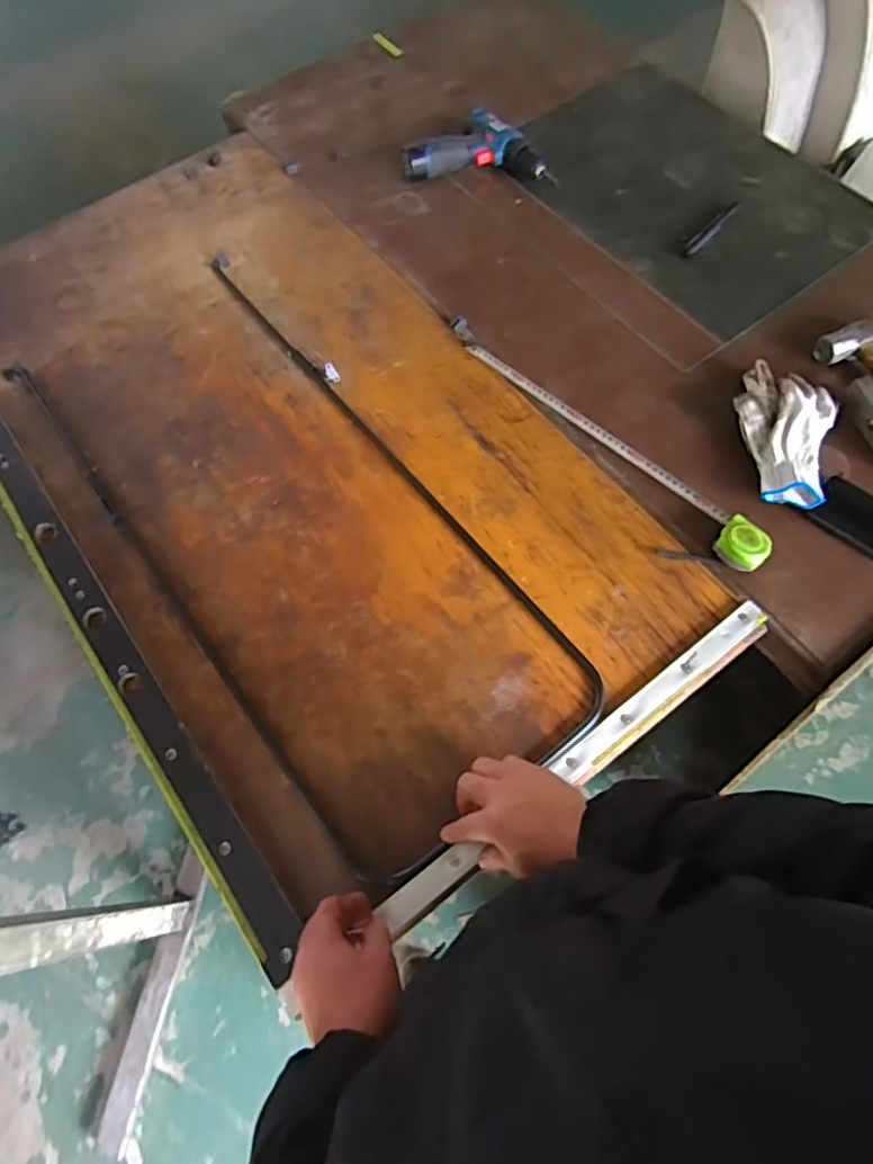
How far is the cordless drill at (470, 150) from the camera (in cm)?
106.6
